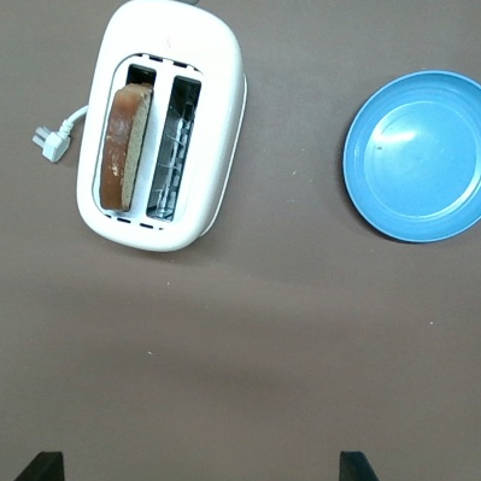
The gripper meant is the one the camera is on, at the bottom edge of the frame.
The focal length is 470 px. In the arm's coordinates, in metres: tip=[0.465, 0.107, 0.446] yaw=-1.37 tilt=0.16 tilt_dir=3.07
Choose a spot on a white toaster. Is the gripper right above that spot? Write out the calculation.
White toaster: pixel (169, 45)
Going straight down, the gripper lands at: (239, 249)
Error right in the picture ≈ -0.053 m
Error up in the picture ≈ 0.207 m
Picture right, in the arm's axes = (cos(yaw), sin(yaw)) = (cos(-1.37), sin(-1.37)) = (0.199, -0.980)
Picture up, in the arm's axes = (-sin(yaw), cos(yaw)) = (0.980, 0.199)
Move = error right · picture right + error up · picture up = -0.053 · (0.199, -0.980) + 0.207 · (0.980, 0.199) = (0.192, 0.093) m
New position = tip + move = (0.465, 0.107) + (0.192, 0.093) = (0.657, 0.200) m
Length of the move = √(0.192² + 0.093²) = 0.213 m
Lined up (within 0.02 m)? 0.213 ≥ 0.02, so no
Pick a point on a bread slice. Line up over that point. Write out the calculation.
Bread slice: pixel (128, 116)
Going straight down, the gripper lands at: (239, 249)
Error right in the picture ≈ -0.077 m
Error up in the picture ≈ 0.142 m
Picture right, in the arm's axes = (cos(yaw), sin(yaw)) = (cos(-1.37), sin(-1.37)) = (0.199, -0.980)
Picture up, in the arm's axes = (-sin(yaw), cos(yaw)) = (0.980, 0.199)
Move = error right · picture right + error up · picture up = -0.077 · (0.199, -0.980) + 0.142 · (0.980, 0.199) = (0.124, 0.104) m
New position = tip + move = (0.465, 0.107) + (0.124, 0.104) = (0.589, 0.211) m
Length of the move = √(0.124² + 0.104²) = 0.162 m
Lined up before the move (within 0.02 m)? 0.162 ≥ 0.02, so no
